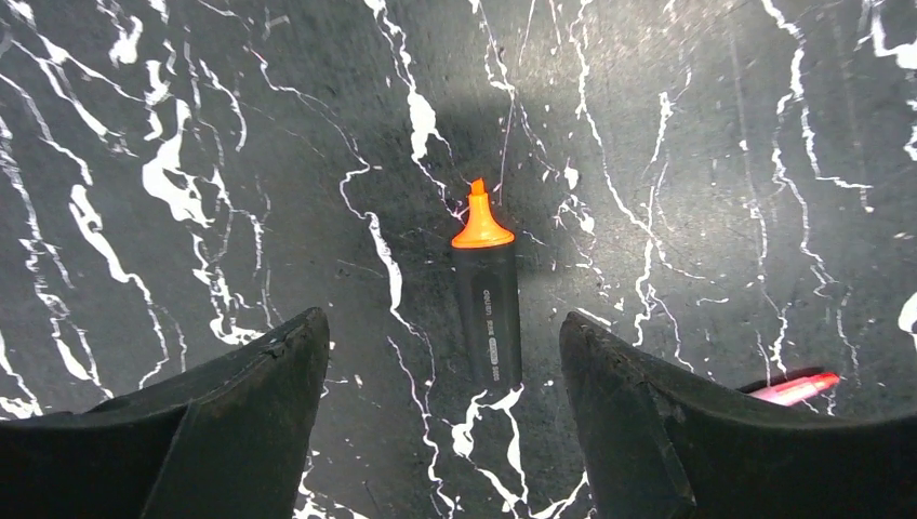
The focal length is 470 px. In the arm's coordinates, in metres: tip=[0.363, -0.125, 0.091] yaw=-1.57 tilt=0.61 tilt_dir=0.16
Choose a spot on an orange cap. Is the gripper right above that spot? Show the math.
Orange cap: pixel (482, 235)
Going straight down, the gripper lands at: (459, 269)
Offset right in the picture ≈ 0.010 m
Offset up in the picture ≈ 0.016 m
Picture right, in the arm's axes = (cos(yaw), sin(yaw)) = (cos(-1.57), sin(-1.57)) = (0.001, -1.000)
Picture up, in the arm's axes = (-sin(yaw), cos(yaw)) = (1.000, 0.001)
Move = offset right · picture right + offset up · picture up = 0.010 · (0.001, -1.000) + 0.016 · (1.000, 0.001) = (0.016, -0.010) m
New position = tip + move = (0.363, -0.125) + (0.016, -0.010) = (0.379, -0.135) m
Length of the move = √(0.016² + (-0.010)²) = 0.019 m
Lined up (within 0.02 m)? 0.019 < 0.02, so yes
